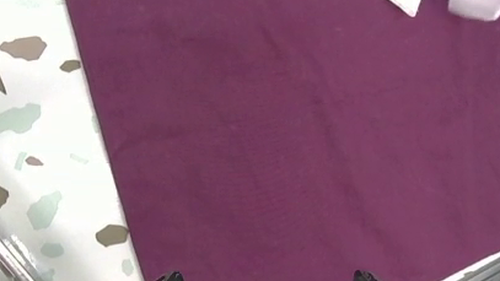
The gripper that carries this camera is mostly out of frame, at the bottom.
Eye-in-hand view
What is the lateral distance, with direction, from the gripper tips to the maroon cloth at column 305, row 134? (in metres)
0.016 metres right.
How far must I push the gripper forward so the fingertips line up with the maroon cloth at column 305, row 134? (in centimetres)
Close to 17.7 centimetres.
